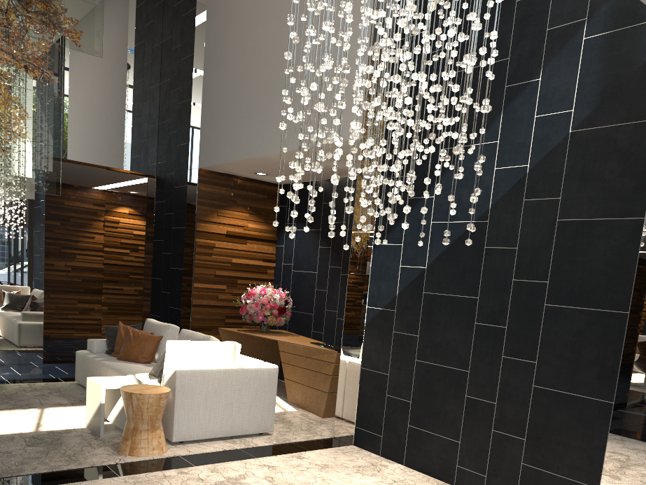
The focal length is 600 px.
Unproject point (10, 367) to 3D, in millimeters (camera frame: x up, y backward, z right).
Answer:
(-1628, -7862, -4153)

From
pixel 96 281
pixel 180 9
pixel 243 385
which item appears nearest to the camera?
pixel 243 385

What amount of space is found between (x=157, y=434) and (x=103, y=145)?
17.8ft

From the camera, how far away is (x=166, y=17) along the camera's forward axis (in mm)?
9429

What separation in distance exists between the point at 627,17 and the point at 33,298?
7.46 metres

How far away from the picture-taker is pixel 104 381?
5.13 m

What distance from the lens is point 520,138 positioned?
4437 millimetres

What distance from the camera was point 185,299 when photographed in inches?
329

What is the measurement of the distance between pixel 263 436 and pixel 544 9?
13.1 ft

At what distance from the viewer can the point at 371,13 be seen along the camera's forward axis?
3.37m

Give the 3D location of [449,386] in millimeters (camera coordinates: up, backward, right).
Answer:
(-1112, -4604, 995)

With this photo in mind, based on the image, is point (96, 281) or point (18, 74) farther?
point (96, 281)

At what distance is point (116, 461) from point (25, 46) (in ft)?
17.2

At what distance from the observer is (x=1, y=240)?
8.06m

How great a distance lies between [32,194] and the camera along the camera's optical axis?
833 cm

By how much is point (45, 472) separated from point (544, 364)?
3548 millimetres

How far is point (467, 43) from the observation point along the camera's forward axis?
16.2 feet

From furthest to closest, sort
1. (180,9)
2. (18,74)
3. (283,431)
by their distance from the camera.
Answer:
1. (180,9)
2. (18,74)
3. (283,431)

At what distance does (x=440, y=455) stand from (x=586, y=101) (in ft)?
8.80

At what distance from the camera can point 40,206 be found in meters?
8.37

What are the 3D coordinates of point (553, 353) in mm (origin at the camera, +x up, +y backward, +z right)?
(-732, -3969, 1541)

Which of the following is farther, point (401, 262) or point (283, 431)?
point (283, 431)

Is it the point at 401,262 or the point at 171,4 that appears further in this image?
the point at 171,4
